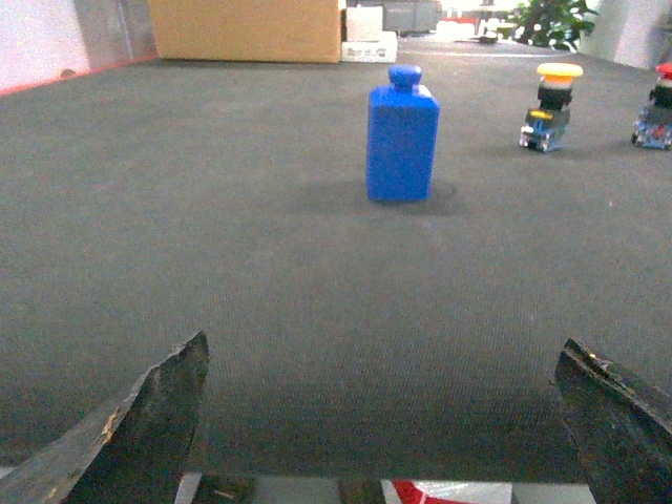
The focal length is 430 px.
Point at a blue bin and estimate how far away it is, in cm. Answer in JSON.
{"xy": [404, 109], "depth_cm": 28.5}
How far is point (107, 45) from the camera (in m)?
1.013
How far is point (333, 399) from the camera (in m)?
0.182
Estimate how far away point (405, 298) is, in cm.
22.5
